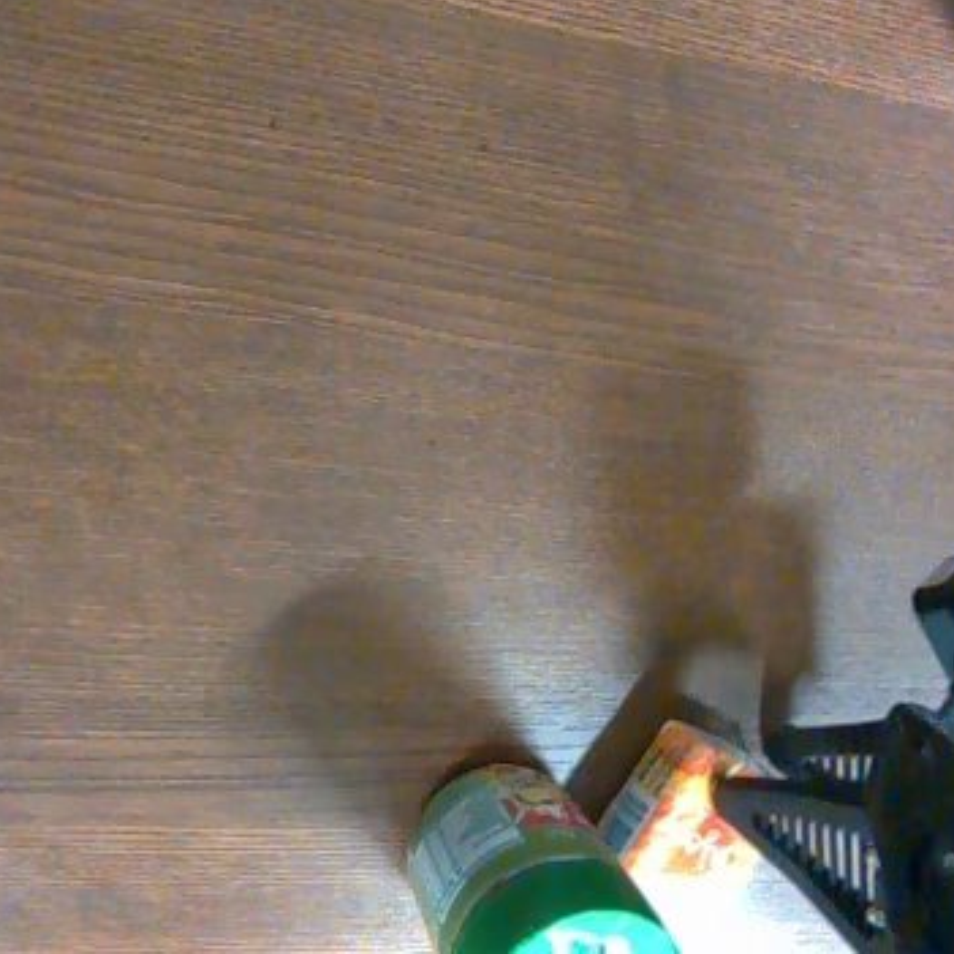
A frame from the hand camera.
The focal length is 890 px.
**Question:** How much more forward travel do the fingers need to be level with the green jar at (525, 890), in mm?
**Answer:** About 106 millimetres along the axis.

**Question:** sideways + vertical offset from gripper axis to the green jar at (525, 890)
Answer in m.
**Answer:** You'd move 0.044 metres to the right and 0.152 metres down.

